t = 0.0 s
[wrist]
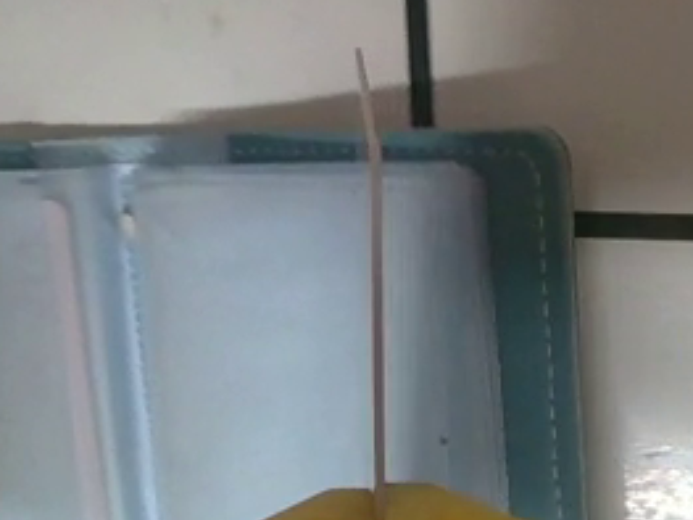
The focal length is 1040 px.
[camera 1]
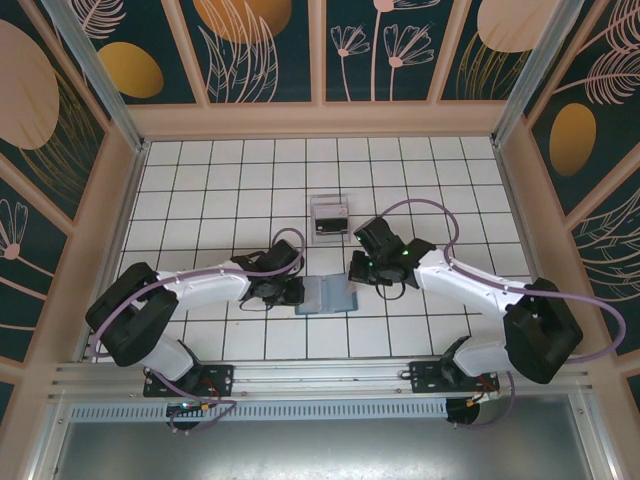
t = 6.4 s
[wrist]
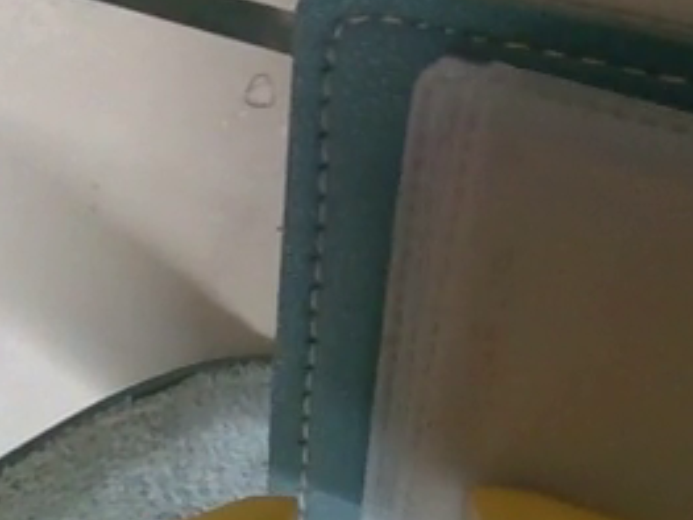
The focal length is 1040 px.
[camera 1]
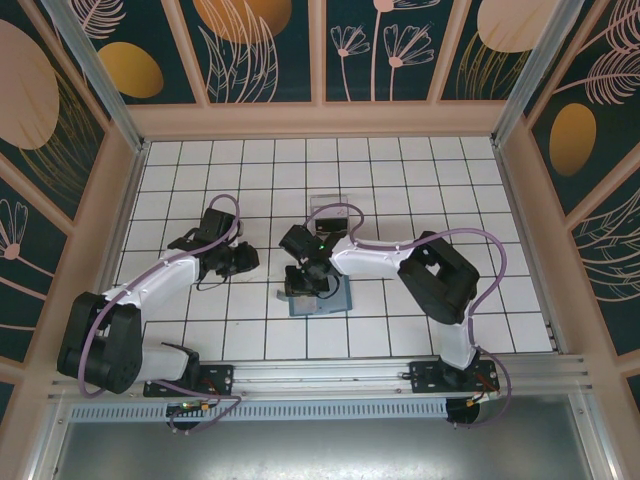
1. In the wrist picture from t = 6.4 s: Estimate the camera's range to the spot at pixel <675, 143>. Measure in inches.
The spot at pixel <675, 143> appears at a camera distance of 2.8 inches.
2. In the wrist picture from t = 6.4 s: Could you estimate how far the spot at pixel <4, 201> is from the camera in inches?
Relative to the camera, the spot at pixel <4, 201> sits at a depth of 4.5 inches.
